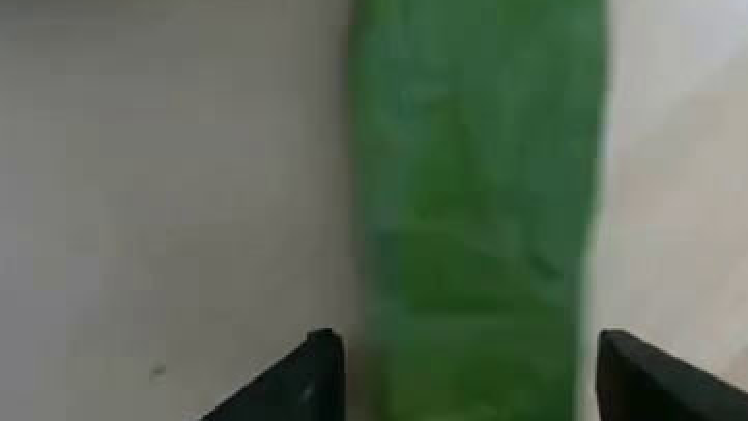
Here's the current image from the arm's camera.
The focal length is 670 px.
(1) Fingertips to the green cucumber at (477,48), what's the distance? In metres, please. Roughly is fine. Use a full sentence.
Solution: Measured from the fingertips, the green cucumber at (477,48) is 0.05 m away.
